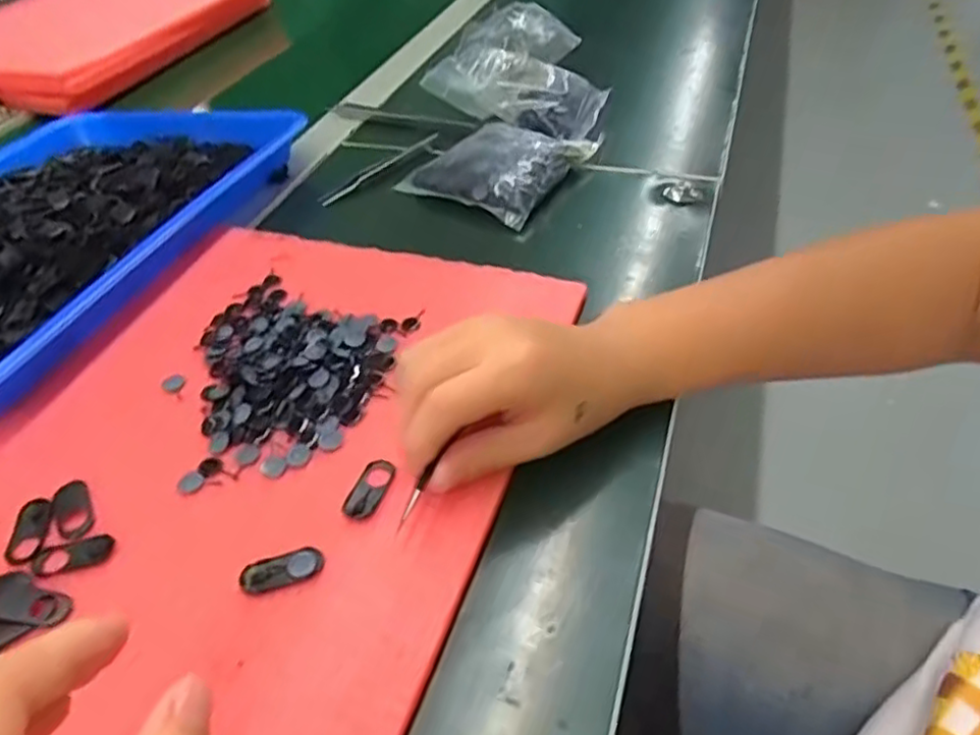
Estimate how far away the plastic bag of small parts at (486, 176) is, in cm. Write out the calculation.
Edge pixels: (395, 188), (601, 139)
Actual span ≈ 15.0 cm
Span in the image = √((601 − 395)² + (188 − 139)²) = 212 px
Focal length ≈ 690 px
Distance from the camera = focal length × actual span / span in the image = 690 × 15.0 / 212 = 48.8 cm
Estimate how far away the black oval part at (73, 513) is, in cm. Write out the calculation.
Edge pixels: (74, 480), (73, 539)
Actual span ≈ 2.6 cm
Span in the image = √((74 − 73)² + (539 − 480)²) = 59 px
Distance from the camera = focal length × actual span / span in the image = 690 × 2.6 / 59 = 30.4 cm
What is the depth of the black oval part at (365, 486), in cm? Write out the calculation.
Edge pixels: (386, 460), (350, 520)
Actual span ≈ 2.9 cm
Span in the image = √((386 − 350)² + (520 − 460)²) = 70 px
Distance from the camera = focal length × actual span / span in the image = 690 × 2.9 / 70 = 28.6 cm
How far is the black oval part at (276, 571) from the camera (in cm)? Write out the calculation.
Edge pixels: (238, 584), (324, 558)
Actual span ≈ 3.5 cm
Span in the image = √((324 − 238)² + (584 − 558)²) = 90 px
Distance from the camera = focal length × actual span / span in the image = 690 × 3.5 / 90 = 26.8 cm
